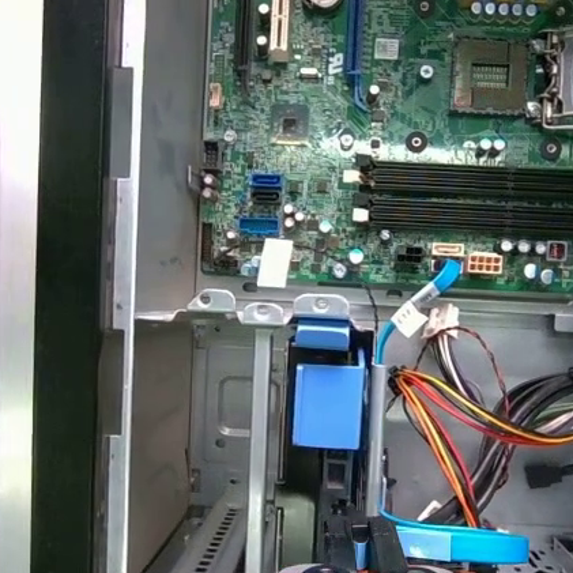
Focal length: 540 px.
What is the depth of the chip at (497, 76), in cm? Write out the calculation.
True span ~ 4.0 cm
Edges: (453, 74), (527, 78)
Span in the image = sqrt((527 - 453)**2 + (78 - 74)**2) = 74 px
Depth = focal length * true span / span in the image = 540 * 4.0 / 74 = 29.2 cm
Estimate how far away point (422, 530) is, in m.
0.186
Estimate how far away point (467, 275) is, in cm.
30.0
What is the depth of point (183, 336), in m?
0.300
